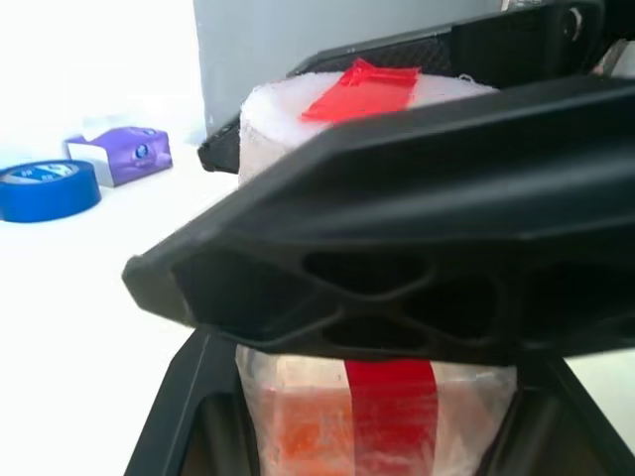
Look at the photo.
Would the spot at pixel column 449, row 386 be farther from the viewpoint than the spot at pixel column 49, row 119? Return JSON. -> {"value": false}
Would the spot at pixel column 207, row 21 be farther from the viewpoint than the spot at pixel column 391, row 81? Return JSON. -> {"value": true}
Checking: how far is the spot at pixel column 49, row 119 from the spot at pixel column 391, row 81? (in m) Return JSON. -> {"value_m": 0.662}
